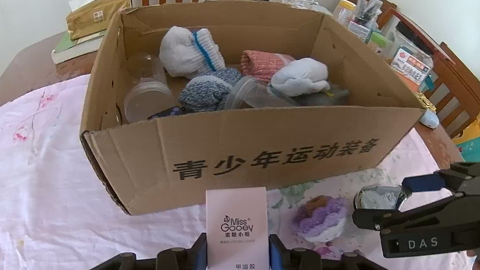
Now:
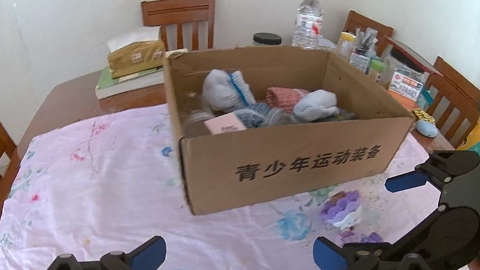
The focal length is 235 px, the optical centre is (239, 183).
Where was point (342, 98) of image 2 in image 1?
[335, 71]
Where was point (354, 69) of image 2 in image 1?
[353, 36]
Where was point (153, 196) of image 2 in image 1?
[88, 187]
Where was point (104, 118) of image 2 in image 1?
[54, 87]
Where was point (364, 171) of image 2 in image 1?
[352, 166]
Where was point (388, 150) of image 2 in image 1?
[386, 145]
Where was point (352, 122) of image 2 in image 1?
[347, 108]
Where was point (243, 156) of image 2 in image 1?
[180, 151]
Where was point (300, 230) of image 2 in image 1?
hidden
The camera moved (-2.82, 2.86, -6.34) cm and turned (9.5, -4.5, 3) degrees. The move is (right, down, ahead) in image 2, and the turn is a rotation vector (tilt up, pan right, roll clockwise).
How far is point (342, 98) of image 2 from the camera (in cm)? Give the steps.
Same point in image 1: (335, 71)
Lens distortion: too large to triangulate
Depth by eye: about 36.4 cm
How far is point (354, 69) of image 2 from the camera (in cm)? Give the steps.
Same point in image 1: (353, 36)
Lens distortion: too large to triangulate
Depth by eye: about 31.1 cm
